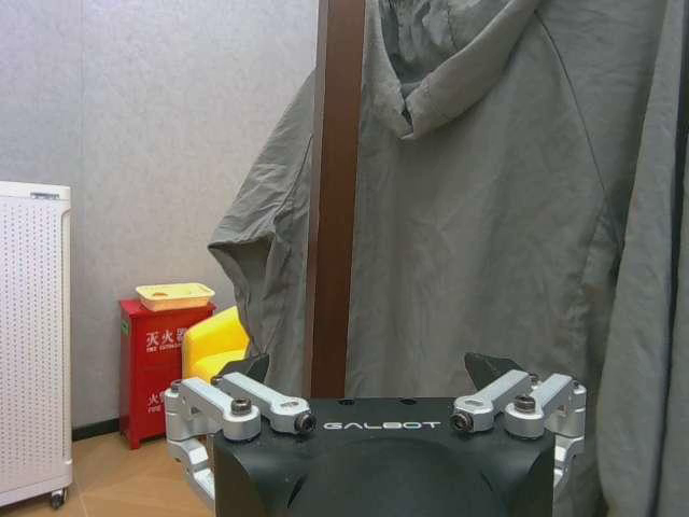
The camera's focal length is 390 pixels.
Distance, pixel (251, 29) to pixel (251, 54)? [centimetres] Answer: Approximately 10.8cm
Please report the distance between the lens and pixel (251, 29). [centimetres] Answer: Approximately 179.4cm
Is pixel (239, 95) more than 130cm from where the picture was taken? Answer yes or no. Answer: Yes
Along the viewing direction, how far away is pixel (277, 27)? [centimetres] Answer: Approximately 181.3cm
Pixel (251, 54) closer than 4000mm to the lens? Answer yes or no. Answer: Yes
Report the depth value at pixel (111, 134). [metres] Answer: Approximately 1.543m
